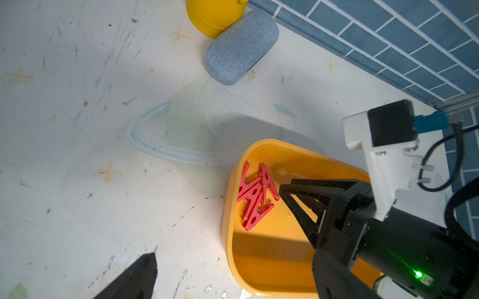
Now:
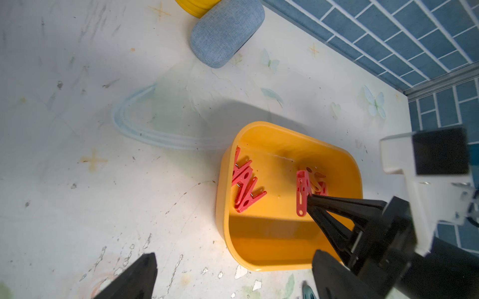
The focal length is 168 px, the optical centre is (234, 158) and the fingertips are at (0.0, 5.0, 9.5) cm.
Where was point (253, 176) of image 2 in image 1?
[262, 192]
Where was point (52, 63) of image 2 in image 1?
[80, 84]
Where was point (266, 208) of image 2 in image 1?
[274, 227]
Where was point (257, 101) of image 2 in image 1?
[269, 116]
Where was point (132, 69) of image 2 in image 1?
[150, 87]
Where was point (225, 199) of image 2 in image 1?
[230, 214]
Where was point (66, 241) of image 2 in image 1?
[79, 247]
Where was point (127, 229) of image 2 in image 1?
[135, 240]
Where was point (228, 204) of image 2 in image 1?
[233, 219]
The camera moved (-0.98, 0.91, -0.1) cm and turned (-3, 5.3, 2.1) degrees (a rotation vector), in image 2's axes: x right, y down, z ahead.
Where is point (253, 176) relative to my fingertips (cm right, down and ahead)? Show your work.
Match in image 1: (262, 192)
Lens distortion: small
With the camera's turn undone = (262, 192) rotated by (3, -5.3, -2.1) degrees = (247, 182)
Parallax in x = 247 - 253 = -6 px, too small to triangulate
Depth ≈ 26.9 cm
Right of the camera ≈ 3.0 cm
Down from the camera ≈ 2.7 cm
Offset = (right, down, depth) - fingertips = (3.0, 2.7, 26.9) - (0.0, 5.0, 9.5) = (3.0, -2.3, 17.4) cm
Between the fingers? no
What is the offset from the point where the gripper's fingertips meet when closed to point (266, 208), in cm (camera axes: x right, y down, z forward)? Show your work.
Match in image 1: (274, 227)
Lens distortion: small
With the camera's turn undone = (274, 227) rotated by (3, -5.3, -2.1) degrees = (260, 215)
Parallax in y = 215 - 208 = 7 px, too small to triangulate
Depth ≈ 27.3 cm
Right of the camera ≈ 5.1 cm
Down from the camera ≈ 7.6 cm
Offset = (right, down, depth) - fingertips = (5.1, 7.6, 27.3) - (0.0, 5.0, 9.5) = (5.1, 2.6, 17.8) cm
Between the fingers? no
